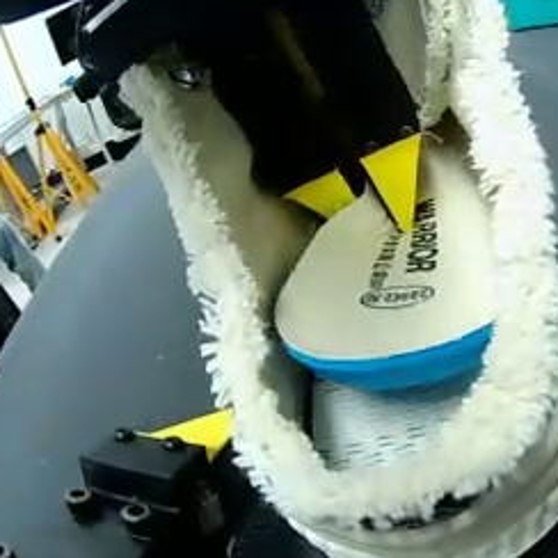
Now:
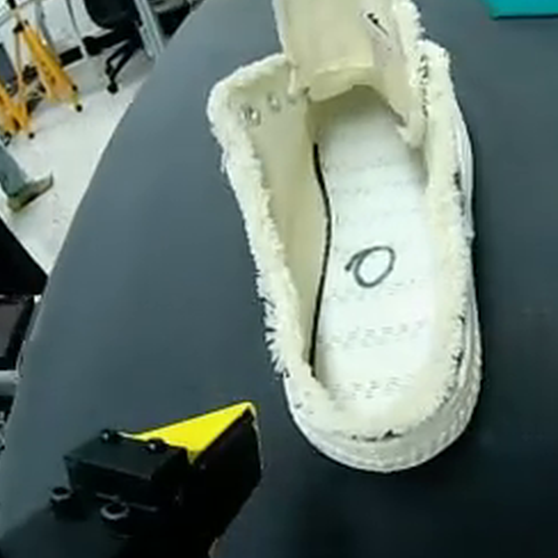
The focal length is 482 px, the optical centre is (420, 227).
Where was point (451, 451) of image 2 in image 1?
[553, 531]
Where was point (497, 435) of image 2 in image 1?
out of view
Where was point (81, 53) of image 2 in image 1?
[105, 158]
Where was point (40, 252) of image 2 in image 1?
hidden
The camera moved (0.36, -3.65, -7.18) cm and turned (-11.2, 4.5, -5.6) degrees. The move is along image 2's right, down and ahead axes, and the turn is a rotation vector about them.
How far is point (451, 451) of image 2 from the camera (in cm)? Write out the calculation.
Same point in image 1: (553, 531)
Lens distortion: too large to triangulate
Estimated depth ≈ 17.1 cm
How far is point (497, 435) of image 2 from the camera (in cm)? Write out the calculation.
Same point in image 1: out of view, so can't triangulate
Estimated depth ≈ 17.4 cm
